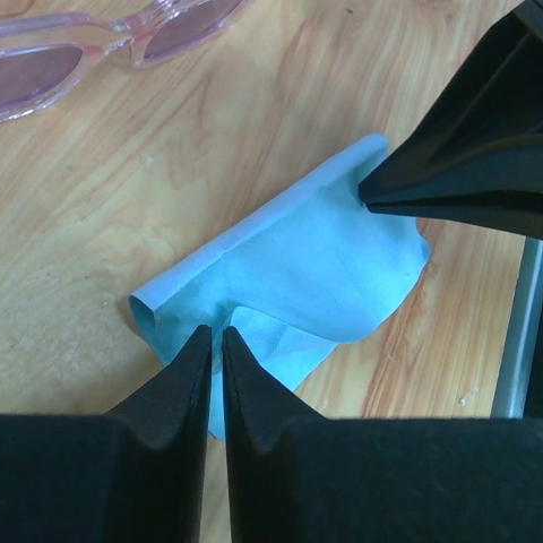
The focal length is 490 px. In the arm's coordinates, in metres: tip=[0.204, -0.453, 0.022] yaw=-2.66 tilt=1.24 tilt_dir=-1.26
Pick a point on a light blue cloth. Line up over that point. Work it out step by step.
Light blue cloth: at (302, 277)
Where the gripper would land: (197, 344)
Offset right in the image ≈ 0.038 m
Offset up in the image ≈ 0.027 m
Image right, in the arm's axes = (cos(yaw), sin(yaw)) = (cos(-2.66), sin(-2.66)) = (-0.886, -0.463)
Image up, in the arm's axes = (-sin(yaw), cos(yaw)) = (0.463, -0.886)
Move = offset right × image right + offset up × image up = 0.038 × (-0.886, -0.463) + 0.027 × (0.463, -0.886) = (-0.021, -0.042) m
Goal = tip + move = (0.204, -0.453) + (-0.021, -0.042) = (0.183, -0.495) m
Distance to move = √((-0.021)² + (-0.042)²) = 0.047 m
Lined up to begin with (within 0.02 m)? 0.047 ≥ 0.02, so no
